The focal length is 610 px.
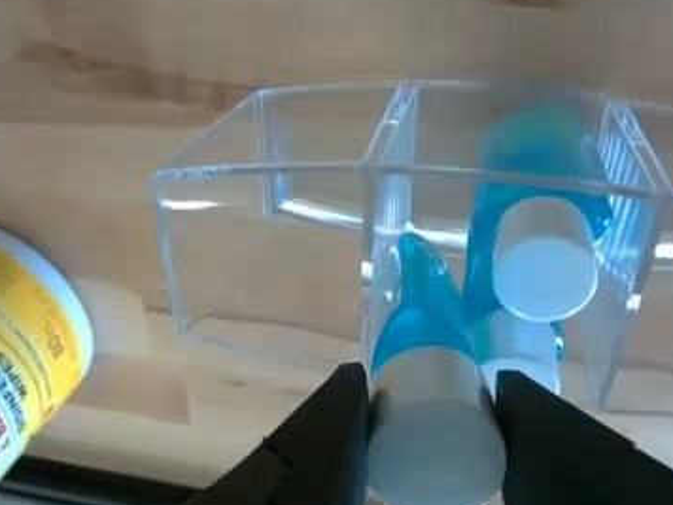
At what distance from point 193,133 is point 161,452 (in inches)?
7.67

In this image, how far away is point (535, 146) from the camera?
7.54 inches

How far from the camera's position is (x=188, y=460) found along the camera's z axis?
34.2cm

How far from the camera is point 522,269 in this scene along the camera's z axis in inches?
6.31

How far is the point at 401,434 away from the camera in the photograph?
90 mm

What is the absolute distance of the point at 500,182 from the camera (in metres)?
0.187

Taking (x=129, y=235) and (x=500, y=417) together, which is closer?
(x=500, y=417)

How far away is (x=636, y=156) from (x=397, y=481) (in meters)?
0.144

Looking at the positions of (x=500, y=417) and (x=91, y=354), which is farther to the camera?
(x=91, y=354)

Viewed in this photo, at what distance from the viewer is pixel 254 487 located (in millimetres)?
64

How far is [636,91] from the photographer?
193mm

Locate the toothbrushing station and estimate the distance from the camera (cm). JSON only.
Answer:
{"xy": [259, 267], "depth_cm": 26.3}

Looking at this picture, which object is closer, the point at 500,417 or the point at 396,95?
the point at 500,417

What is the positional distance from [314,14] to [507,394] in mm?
154

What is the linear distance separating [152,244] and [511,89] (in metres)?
0.161

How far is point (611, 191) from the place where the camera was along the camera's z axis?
18.2 centimetres

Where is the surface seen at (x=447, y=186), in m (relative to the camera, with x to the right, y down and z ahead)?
(0.041, -0.024, 0.224)

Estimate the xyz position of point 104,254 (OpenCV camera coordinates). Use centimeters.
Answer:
(-10.2, 0.1, 27.8)
